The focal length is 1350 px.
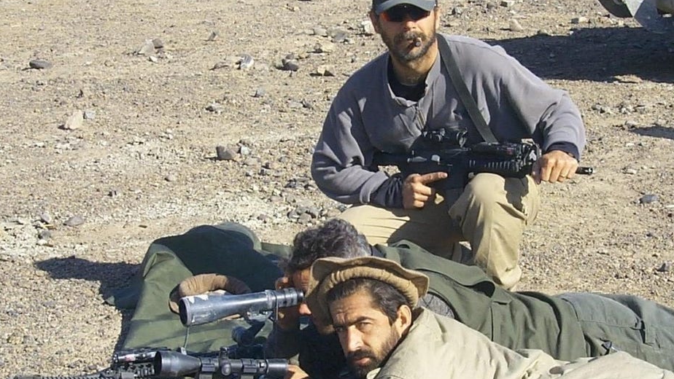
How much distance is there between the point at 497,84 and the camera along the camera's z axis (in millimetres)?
5455

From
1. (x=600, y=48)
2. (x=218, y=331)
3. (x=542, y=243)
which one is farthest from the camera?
(x=600, y=48)

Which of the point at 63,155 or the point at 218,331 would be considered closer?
the point at 218,331

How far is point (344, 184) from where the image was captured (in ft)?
18.5

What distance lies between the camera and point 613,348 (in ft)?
14.7

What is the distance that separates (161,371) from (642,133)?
5.12 metres

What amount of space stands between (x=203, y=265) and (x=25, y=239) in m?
1.35

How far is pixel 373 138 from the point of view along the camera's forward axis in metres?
5.66

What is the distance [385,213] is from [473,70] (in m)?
0.69

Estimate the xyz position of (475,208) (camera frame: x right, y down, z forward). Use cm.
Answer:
(55, 8, 534)

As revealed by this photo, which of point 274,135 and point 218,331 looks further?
point 274,135

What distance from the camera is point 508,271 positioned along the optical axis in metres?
5.49

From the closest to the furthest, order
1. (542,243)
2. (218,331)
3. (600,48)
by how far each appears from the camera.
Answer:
1. (218,331)
2. (542,243)
3. (600,48)

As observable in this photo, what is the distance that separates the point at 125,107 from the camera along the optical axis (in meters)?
9.28

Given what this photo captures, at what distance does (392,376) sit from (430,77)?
218 cm

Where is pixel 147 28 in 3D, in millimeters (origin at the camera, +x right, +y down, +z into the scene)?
(-1655, -1406, 11825)

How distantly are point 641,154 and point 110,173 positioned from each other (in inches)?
123

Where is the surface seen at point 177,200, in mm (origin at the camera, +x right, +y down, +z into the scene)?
(-878, 62, 7434)

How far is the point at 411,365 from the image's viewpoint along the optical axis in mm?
3578

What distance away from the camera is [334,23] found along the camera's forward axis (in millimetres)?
11642

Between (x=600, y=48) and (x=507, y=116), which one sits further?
(x=600, y=48)

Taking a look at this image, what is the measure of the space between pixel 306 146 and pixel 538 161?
315cm

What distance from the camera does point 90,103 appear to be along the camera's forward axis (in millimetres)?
9423
